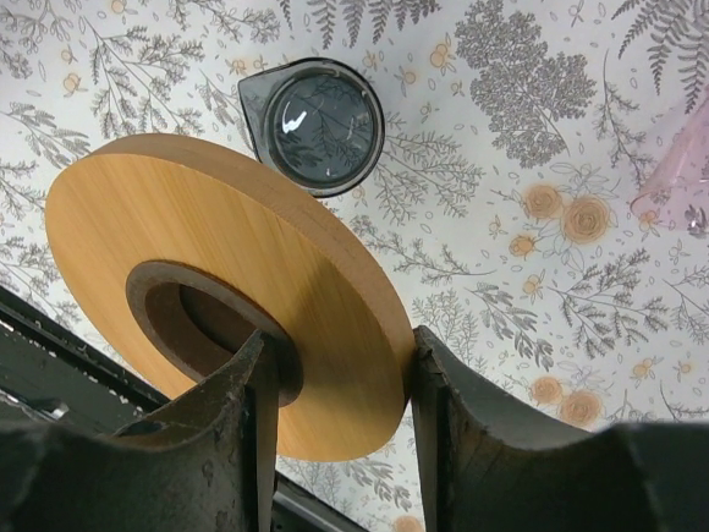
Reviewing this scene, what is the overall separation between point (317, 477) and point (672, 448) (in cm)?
48.2

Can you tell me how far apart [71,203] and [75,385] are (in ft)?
1.262

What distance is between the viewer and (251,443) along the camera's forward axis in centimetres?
8.1

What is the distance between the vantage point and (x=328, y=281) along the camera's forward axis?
107 mm

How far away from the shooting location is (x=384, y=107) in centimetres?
37.4

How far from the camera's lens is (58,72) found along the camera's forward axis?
0.366 meters

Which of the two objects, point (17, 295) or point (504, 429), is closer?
point (504, 429)

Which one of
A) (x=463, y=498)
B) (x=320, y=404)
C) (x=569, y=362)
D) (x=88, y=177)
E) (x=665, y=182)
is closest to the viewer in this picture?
(x=463, y=498)

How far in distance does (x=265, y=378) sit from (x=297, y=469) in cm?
41.0

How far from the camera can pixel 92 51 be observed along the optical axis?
36.2 centimetres

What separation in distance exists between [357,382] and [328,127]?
0.945 feet

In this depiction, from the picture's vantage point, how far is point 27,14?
0.355m

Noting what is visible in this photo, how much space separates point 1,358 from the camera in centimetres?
42.9

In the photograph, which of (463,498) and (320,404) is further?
(320,404)

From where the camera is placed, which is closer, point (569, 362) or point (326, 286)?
point (326, 286)

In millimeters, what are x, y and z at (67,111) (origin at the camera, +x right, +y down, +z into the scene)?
(-224, -120, 374)

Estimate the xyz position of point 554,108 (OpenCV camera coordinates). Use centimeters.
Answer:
(15.6, -12.3, 37.4)

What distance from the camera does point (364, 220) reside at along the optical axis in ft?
1.308

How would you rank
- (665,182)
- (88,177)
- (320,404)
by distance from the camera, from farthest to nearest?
(665,182) → (320,404) → (88,177)

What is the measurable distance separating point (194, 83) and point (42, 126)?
128 mm

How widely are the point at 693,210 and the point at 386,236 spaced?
0.257m

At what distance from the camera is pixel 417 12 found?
35.6cm

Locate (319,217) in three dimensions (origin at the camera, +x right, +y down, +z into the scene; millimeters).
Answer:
(-8, -11, 108)
